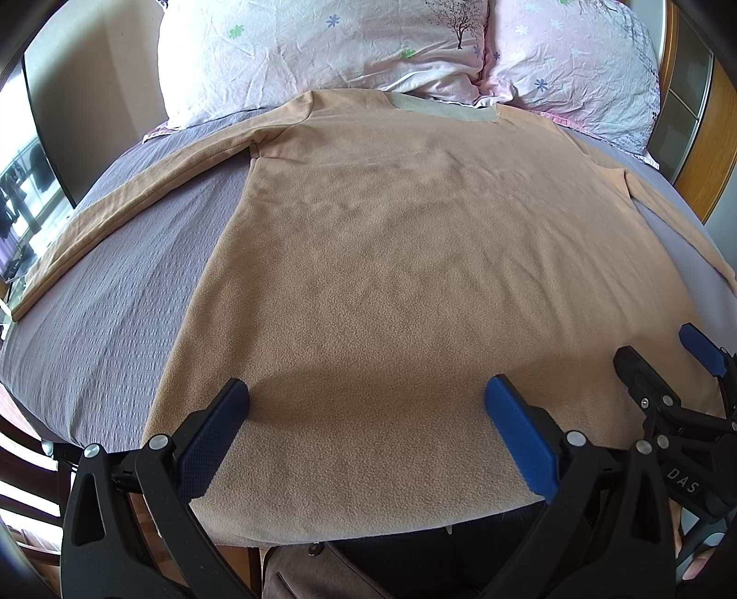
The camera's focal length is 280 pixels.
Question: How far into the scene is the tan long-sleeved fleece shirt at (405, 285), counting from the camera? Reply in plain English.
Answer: 13.9 cm or so.

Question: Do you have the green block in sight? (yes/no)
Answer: No.

